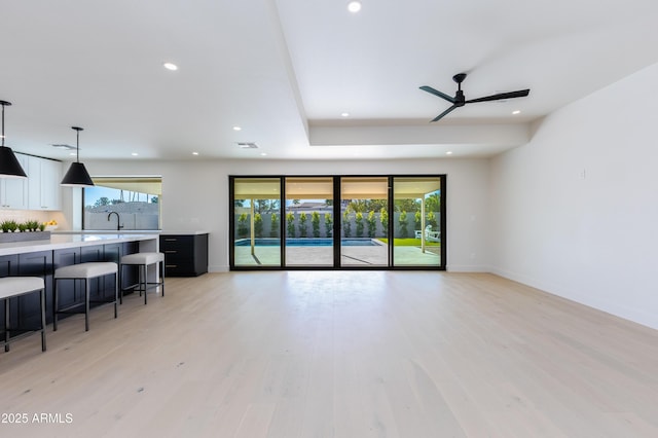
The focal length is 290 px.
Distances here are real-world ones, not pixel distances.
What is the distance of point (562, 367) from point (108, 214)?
8075mm

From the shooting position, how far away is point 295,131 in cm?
427

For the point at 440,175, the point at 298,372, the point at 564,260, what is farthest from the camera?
the point at 440,175

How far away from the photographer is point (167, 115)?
3.72 meters

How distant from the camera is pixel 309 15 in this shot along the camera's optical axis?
7.41 feet

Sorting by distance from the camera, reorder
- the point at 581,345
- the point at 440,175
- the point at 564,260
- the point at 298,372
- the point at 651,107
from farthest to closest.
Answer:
the point at 440,175
the point at 564,260
the point at 651,107
the point at 581,345
the point at 298,372

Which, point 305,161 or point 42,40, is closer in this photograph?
point 42,40

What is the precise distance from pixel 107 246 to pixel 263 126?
2.69 m

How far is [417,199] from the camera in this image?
21.1 feet

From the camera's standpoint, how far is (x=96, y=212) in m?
6.49

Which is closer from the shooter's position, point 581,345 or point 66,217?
point 581,345

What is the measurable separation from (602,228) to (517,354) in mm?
2436

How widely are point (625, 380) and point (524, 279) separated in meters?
3.34

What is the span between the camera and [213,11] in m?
1.84

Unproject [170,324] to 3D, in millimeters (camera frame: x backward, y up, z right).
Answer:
(-3117, -1145, -1725)

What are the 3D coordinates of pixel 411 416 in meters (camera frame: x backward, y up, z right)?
(-1.63, -1.13, 0.47)

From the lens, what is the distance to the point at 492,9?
2221 millimetres

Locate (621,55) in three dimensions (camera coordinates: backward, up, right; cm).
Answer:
(-288, 164, 293)

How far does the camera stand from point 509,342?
2.64 m

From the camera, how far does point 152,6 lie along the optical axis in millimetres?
1807

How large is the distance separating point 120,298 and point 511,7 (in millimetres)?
5436

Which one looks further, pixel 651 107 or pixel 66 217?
pixel 66 217

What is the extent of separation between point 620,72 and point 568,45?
3.71 feet
